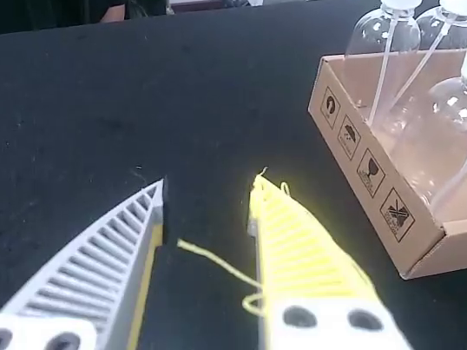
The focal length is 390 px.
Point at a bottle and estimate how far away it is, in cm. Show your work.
Pixel: (388, 30)
Edge pixels: (362, 17), (419, 38)
Span in the image = sqrt((419 - 362)^2 + (38 - 17)^2) = 61 px
Actual span: about 3.4 cm
Distance = focal length * actual span / span in the image = 390 * 3.4 / 61 = 21.7 cm
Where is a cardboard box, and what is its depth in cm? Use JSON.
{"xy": [424, 246], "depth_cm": 18.6}
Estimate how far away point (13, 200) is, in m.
0.222
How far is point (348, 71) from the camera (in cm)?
25.2
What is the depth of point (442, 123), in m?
0.192
